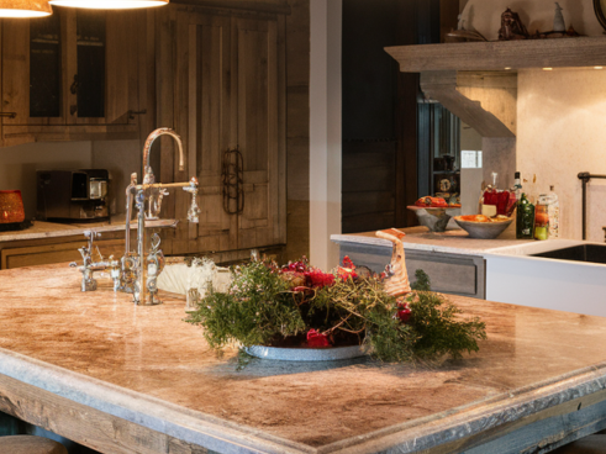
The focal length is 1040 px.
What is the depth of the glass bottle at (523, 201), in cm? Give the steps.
Edge pixels: (519, 172), (519, 238)
True size ≈ 32.2 cm
Apparent size = 238 - 172 = 66 px
Depth = focal length · true size / apparent size = 1040 · 32.2 / 66 = 507.4 cm
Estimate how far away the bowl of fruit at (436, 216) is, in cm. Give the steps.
Edge pixels: (406, 207), (460, 207)
True size ≈ 26.7 cm
Apparent size = 460 - 406 = 54 px
Depth = focal length · true size / apparent size = 1040 · 26.7 / 54 = 514.2 cm
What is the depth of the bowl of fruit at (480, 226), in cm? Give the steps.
Edge pixels: (454, 218), (512, 222)
True size ≈ 27.3 cm
Apparent size = √((512 - 454)² + (222 - 218)²) = 58 px
Depth = focal length · true size / apparent size = 1040 · 27.3 / 58 = 489.5 cm
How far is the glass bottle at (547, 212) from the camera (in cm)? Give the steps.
Edge pixels: (551, 186), (550, 238)
True size ≈ 25.3 cm
Apparent size = √((551 - 550)² + (238 - 186)²) = 52 px
Depth = focal length · true size / apparent size = 1040 · 25.3 / 52 = 506.0 cm
